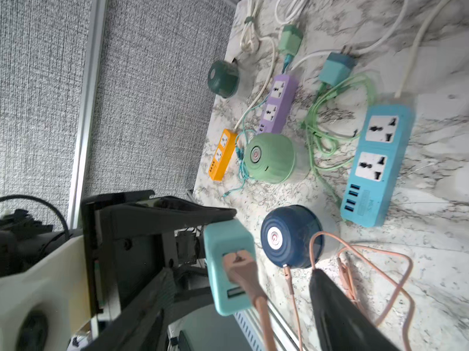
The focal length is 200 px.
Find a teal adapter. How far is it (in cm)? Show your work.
Location: (339, 63)
Edges: (325, 62), (349, 75)
Size in the image = sqrt((349 - 325)^2 + (75 - 62)^2) = 27 px
Physical size ≈ 4.7 cm
Depth = focal length * physical size / size in the image = 200 * 4.7 / 27 = 34.8 cm
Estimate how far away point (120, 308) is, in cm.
12.6
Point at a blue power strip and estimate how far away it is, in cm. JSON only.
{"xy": [388, 123], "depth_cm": 26.6}
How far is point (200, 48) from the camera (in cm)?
75.1
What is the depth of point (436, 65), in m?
0.254
